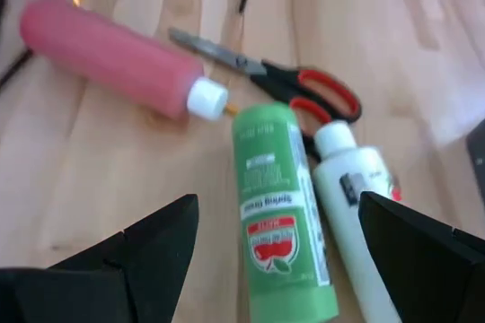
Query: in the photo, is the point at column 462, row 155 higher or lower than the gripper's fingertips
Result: higher
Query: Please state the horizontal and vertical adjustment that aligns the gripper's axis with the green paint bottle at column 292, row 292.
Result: right: 7 millimetres, down: 62 millimetres
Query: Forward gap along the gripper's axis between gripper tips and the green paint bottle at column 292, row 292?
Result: 22 millimetres
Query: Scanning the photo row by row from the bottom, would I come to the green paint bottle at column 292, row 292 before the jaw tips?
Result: yes
